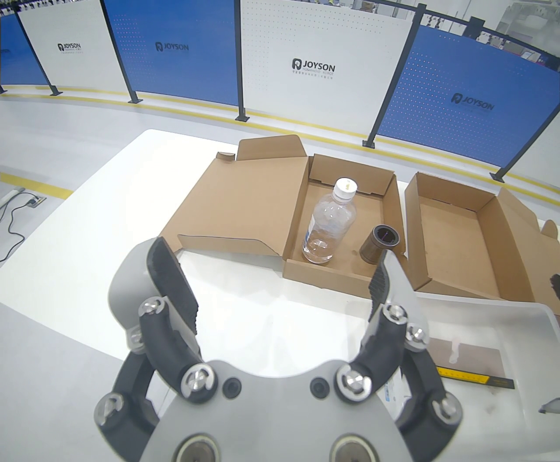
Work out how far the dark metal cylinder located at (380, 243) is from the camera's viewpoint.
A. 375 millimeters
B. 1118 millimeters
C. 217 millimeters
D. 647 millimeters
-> A
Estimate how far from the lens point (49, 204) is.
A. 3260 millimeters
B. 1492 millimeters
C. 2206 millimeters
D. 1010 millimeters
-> B
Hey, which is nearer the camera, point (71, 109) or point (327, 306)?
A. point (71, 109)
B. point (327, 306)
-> B
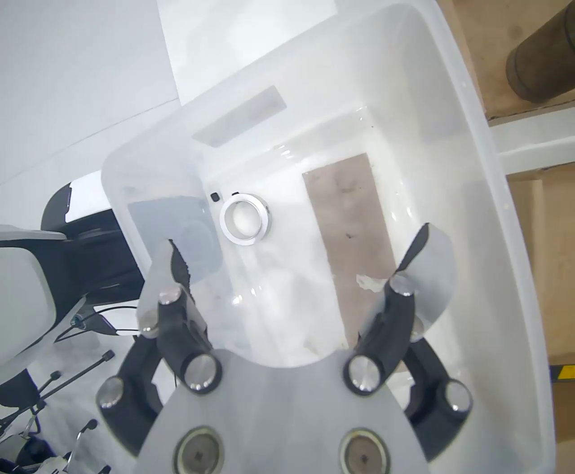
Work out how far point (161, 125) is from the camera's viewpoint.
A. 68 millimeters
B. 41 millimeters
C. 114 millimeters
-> C
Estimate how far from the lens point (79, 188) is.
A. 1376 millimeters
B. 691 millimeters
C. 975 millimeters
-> B
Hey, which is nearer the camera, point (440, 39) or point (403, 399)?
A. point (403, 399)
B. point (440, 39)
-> B
